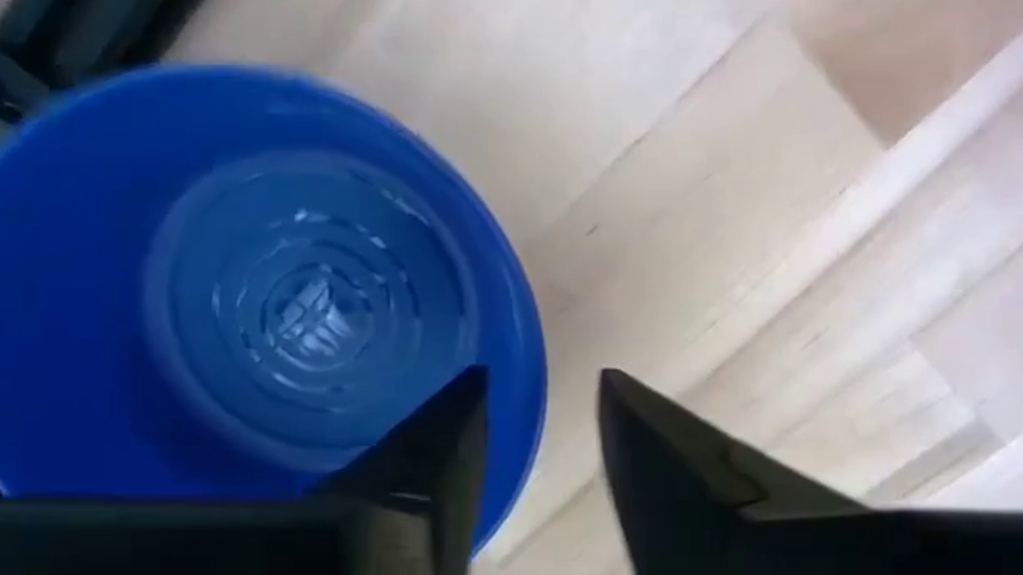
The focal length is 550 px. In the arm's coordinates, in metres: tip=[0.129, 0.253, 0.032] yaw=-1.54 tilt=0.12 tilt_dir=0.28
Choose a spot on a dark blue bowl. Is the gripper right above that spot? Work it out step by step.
Dark blue bowl: at (232, 290)
Going straight down, the gripper lands at: (539, 379)
Offset right in the image: about -0.079 m
Offset up in the image: about 0.012 m
Image right, in the arm's axes = (cos(yaw), sin(yaw)) = (cos(-1.54), sin(-1.54)) = (0.031, -1.000)
Image up, in the arm's axes = (-sin(yaw), cos(yaw)) = (1.000, 0.031)
Move = offset right * image right + offset up * image up = -0.079 * (0.031, -1.000) + 0.012 * (1.000, 0.031) = (0.010, 0.079) m
Goal = tip + move = (0.129, 0.253) + (0.010, 0.079) = (0.139, 0.332) m
Length of the move = sqrt(0.010^2 + 0.079^2) = 0.080 m
Lined up (within 0.02 m)? 0.080 >= 0.02, so no
